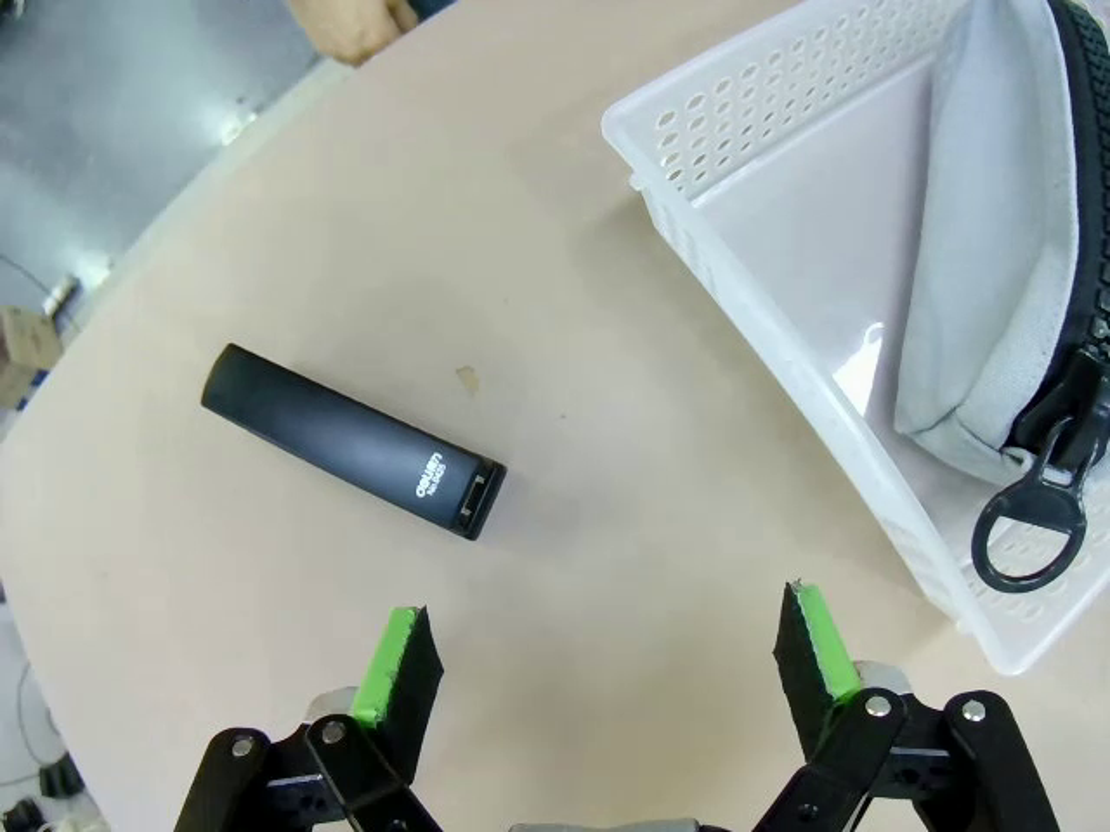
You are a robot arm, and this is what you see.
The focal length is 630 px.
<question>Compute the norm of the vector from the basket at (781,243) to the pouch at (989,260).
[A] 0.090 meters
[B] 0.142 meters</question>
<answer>[A]</answer>
